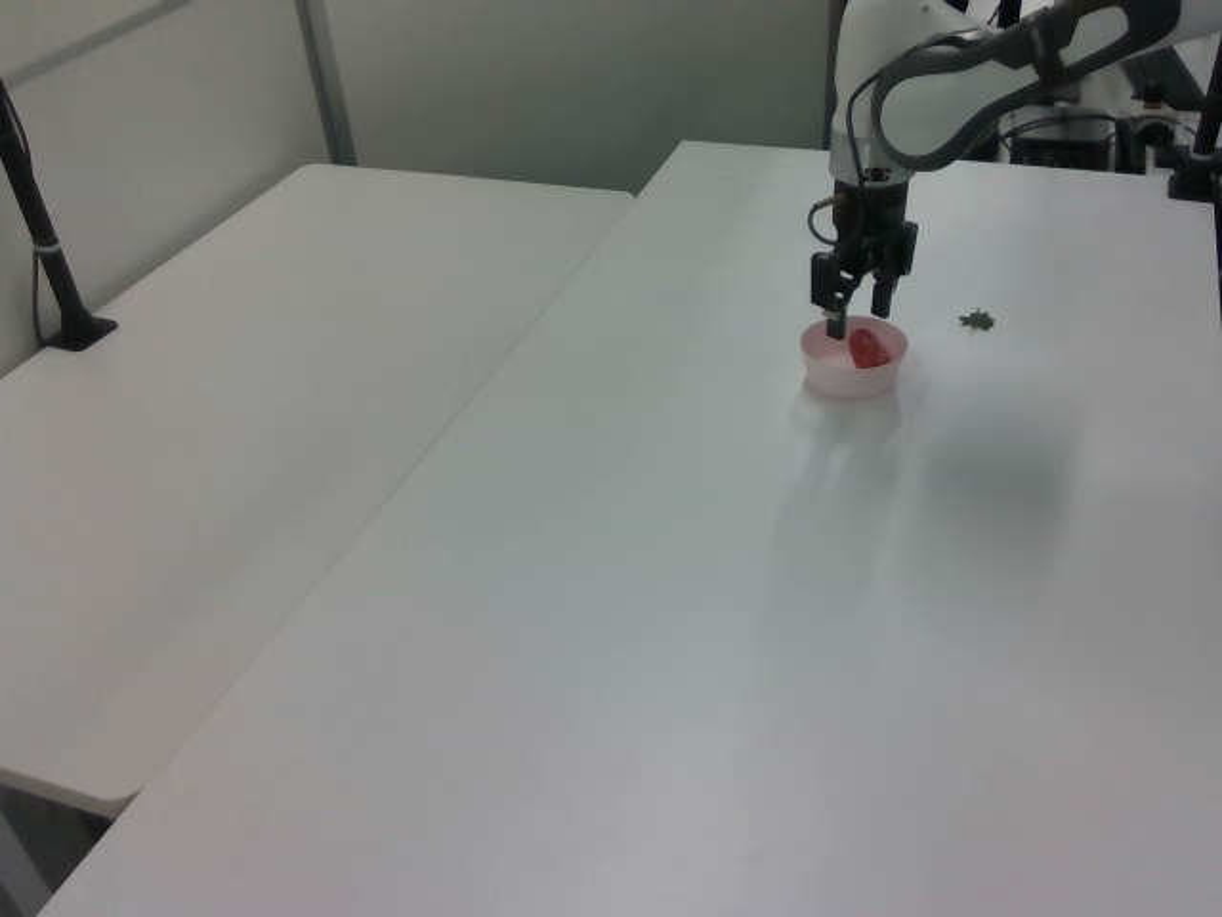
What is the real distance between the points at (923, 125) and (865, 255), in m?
0.227
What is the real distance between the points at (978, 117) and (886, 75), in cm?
9.1
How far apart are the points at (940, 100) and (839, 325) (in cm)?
31.3
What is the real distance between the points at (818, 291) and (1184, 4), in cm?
43.5
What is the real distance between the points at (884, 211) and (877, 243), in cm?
5.7
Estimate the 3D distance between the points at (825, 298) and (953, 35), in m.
0.285
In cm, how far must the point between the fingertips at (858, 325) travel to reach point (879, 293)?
4.3
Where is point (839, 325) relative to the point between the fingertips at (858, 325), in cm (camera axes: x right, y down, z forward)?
-2.8, 0.4, -3.5
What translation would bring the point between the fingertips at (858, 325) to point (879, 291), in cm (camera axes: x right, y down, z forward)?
2.4, -3.8, 0.2
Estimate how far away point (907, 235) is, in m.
1.251
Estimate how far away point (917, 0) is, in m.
1.057
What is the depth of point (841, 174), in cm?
116.0
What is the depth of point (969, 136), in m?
0.991
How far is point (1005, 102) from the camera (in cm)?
96.1
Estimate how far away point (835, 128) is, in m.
1.149
